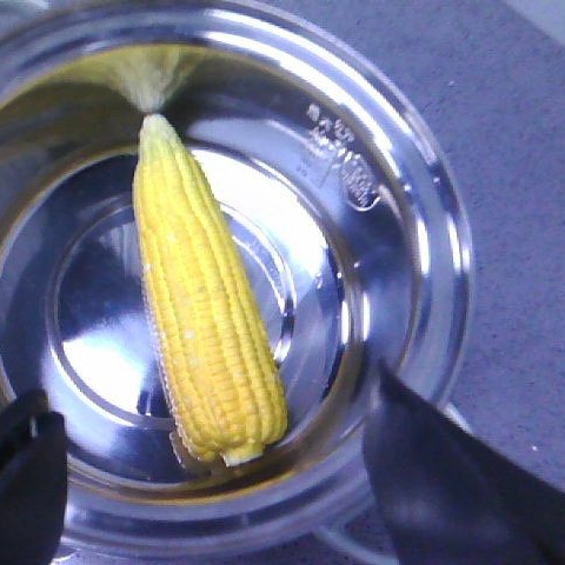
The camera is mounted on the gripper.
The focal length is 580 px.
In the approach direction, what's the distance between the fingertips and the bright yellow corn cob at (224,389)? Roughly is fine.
12 centimeters
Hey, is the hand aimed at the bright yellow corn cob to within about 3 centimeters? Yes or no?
no
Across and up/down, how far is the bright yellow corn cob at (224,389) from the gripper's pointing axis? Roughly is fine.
right: 1 centimeter, down: 6 centimeters
